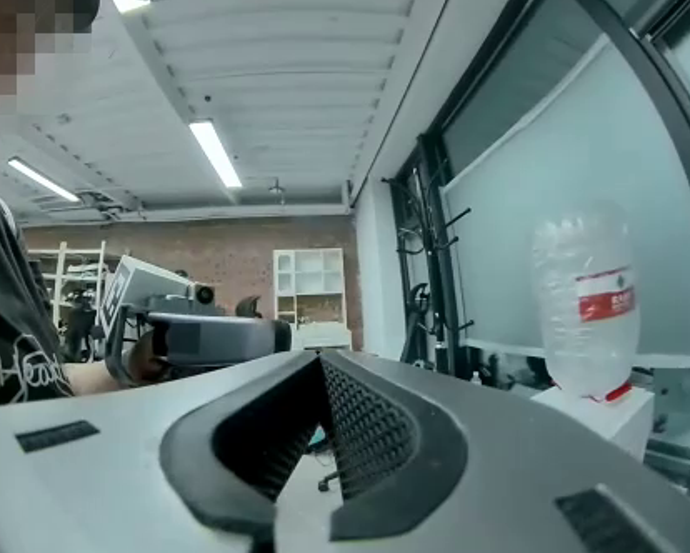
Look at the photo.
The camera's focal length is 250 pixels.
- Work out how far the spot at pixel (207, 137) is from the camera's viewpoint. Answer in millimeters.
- Looks like 1626 millimeters.
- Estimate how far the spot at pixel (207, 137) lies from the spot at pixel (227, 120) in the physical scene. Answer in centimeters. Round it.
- Close to 40 centimeters.
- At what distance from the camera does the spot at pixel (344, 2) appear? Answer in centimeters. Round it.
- 97 centimeters or so.
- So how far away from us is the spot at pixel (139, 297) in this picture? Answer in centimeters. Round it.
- 17 centimeters.
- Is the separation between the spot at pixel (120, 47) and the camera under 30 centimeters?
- No.
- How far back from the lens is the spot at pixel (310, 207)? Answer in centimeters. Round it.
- Depth: 346 centimeters.
